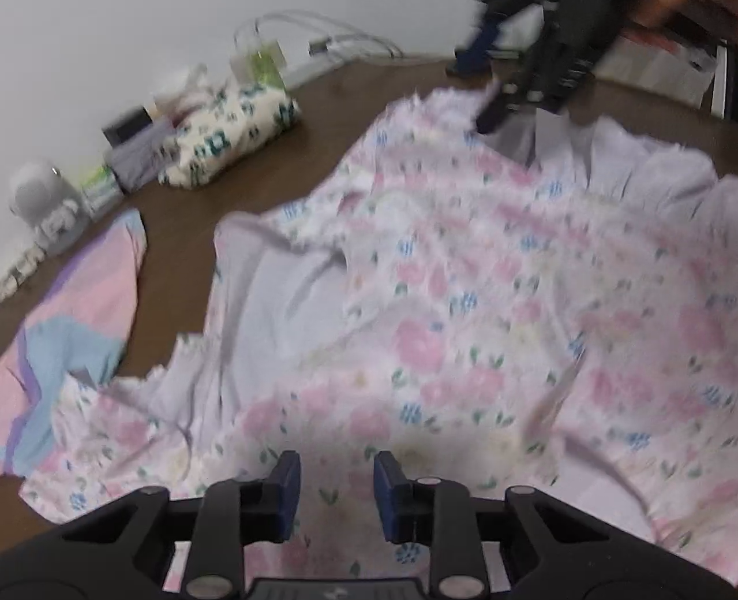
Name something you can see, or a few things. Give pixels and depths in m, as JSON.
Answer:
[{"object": "dark brown wooden worktop", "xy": [244, 173], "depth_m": 0.420}]

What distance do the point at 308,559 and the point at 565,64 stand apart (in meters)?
0.266

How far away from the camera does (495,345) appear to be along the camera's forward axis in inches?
7.13

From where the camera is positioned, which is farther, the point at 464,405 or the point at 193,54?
the point at 193,54

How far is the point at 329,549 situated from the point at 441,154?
244 millimetres

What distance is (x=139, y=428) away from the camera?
0.628 feet

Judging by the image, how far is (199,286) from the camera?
11.74 inches

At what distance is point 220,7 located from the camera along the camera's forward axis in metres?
0.540

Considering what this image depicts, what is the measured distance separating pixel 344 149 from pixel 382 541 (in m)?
0.343

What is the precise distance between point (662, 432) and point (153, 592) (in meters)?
0.182

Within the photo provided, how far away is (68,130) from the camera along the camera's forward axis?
1.557ft

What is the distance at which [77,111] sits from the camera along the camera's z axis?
18.59 inches

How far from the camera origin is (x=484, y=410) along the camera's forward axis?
0.536ft

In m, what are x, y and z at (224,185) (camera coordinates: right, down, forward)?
(-0.145, -0.121, 0.415)

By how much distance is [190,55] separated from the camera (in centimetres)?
54.9

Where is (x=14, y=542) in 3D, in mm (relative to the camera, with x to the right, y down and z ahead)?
(-233, 150, 175)

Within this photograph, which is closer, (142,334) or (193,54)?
(142,334)

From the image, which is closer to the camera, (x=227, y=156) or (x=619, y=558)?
(x=619, y=558)
